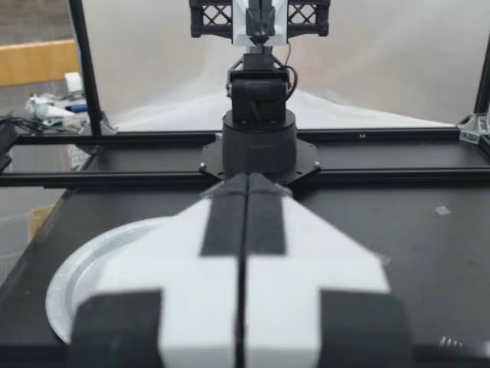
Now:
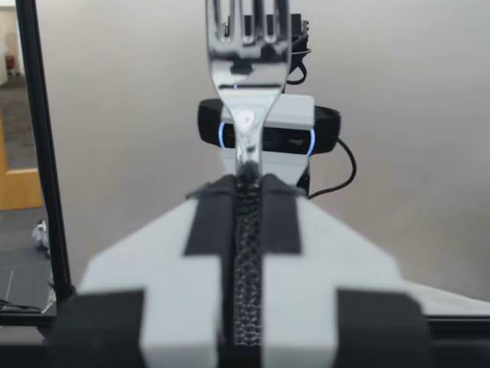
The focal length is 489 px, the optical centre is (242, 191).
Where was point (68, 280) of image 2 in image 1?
[98, 107]
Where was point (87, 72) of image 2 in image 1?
out of view
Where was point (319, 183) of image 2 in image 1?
hidden
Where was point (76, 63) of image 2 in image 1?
out of view
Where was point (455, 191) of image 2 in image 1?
[410, 31]
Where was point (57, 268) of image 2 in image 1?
[89, 96]
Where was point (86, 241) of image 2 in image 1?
[109, 75]
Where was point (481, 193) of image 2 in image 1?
[430, 33]
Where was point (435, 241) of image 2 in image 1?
[392, 76]
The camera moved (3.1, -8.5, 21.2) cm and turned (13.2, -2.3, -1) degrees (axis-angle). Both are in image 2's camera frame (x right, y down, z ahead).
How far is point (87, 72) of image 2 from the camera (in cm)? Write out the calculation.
Match in image 1: out of view, so can't triangulate
Depth by eye ≈ 71.9 cm
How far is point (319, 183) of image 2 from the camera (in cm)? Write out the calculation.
Match in image 1: hidden, so can't triangulate
Depth by eye ≈ 83.3 cm
